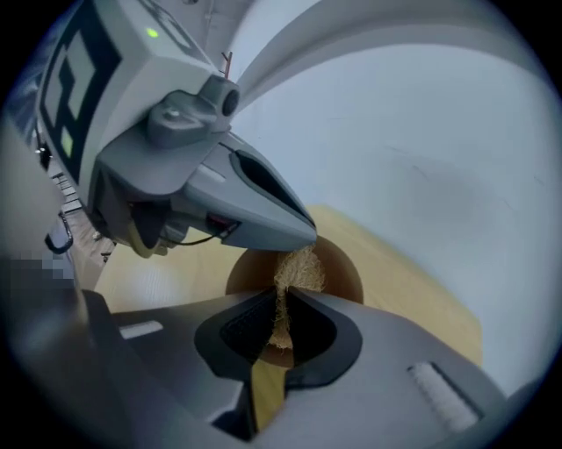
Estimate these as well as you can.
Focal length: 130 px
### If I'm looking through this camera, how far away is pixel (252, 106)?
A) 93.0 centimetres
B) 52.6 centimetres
A

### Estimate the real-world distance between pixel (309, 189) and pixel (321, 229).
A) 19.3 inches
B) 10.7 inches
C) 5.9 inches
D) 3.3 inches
B

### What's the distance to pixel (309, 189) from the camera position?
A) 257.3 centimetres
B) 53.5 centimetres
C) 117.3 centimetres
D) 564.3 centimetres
B

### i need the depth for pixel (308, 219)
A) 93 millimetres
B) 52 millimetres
A

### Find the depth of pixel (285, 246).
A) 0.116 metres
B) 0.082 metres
B

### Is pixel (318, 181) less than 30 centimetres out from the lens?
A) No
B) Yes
A

